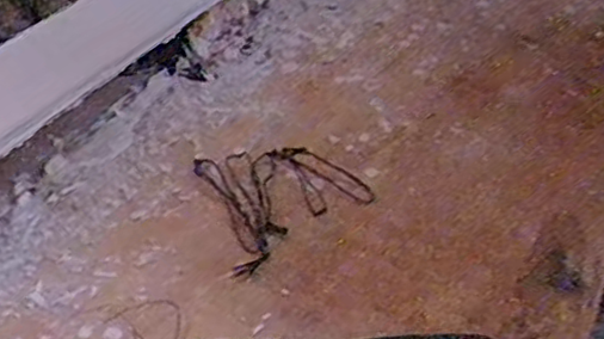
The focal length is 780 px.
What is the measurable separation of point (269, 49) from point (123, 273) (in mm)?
372

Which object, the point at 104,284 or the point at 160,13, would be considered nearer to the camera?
the point at 104,284

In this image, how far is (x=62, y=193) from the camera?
659mm

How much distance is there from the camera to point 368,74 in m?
0.85

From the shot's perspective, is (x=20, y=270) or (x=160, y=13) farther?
(x=160, y=13)

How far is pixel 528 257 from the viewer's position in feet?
2.04

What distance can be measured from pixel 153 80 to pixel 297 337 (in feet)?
1.18

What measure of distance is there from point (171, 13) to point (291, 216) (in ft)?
1.05

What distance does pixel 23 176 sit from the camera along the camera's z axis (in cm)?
67.3

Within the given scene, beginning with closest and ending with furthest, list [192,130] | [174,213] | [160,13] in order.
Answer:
[174,213] → [192,130] → [160,13]

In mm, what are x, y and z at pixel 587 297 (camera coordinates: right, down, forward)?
(215, 97, 596)

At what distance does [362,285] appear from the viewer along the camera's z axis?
59.9 cm

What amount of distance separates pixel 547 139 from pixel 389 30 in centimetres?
26.3

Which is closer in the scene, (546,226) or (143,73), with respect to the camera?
(546,226)

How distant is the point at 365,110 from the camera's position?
79.2 centimetres

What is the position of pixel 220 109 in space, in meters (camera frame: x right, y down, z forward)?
(-0.082, -0.060, 0.783)

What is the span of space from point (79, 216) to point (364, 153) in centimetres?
26.7

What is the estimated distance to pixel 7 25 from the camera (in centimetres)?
204.5

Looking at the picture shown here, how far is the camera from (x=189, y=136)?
735 mm

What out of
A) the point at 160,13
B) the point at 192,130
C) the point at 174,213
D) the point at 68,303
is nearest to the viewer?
the point at 68,303

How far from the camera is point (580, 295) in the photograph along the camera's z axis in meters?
0.60

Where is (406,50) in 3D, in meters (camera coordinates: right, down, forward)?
(0.119, -0.136, 0.907)

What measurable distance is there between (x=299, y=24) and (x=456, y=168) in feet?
0.97
